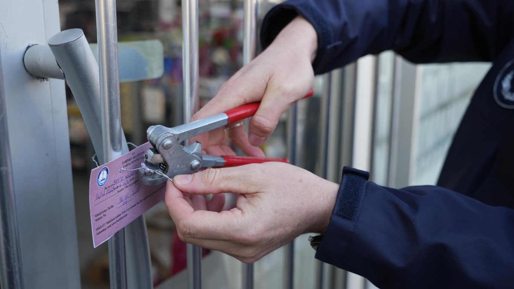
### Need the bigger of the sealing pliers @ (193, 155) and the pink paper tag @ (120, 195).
the sealing pliers

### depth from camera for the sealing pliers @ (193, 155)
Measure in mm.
633 mm

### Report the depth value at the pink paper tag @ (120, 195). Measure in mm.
590 mm

